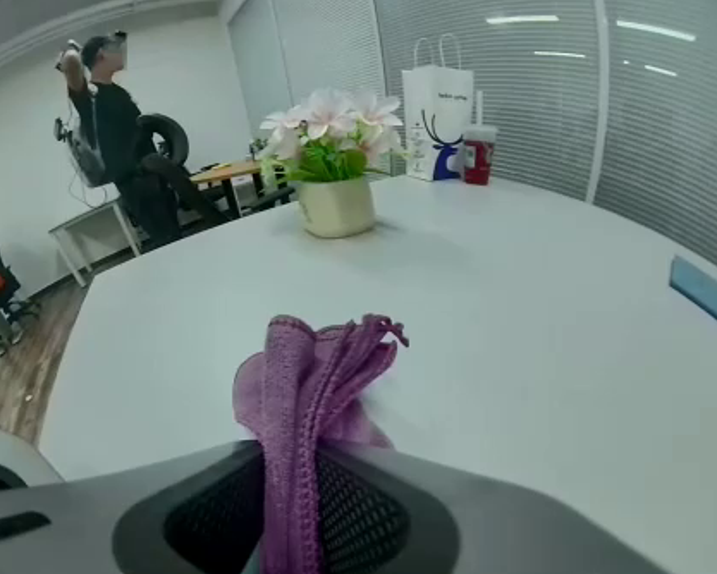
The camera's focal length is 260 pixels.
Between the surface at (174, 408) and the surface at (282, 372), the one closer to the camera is the surface at (282, 372).
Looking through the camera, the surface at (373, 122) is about 11 inches away.
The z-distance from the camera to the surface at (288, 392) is 4 inches.
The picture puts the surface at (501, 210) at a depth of 19 inches.
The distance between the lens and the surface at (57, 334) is 50 inches.
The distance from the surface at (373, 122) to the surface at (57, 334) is 111 inches.
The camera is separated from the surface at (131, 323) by 9 inches.
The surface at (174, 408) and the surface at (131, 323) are 6 inches apart.
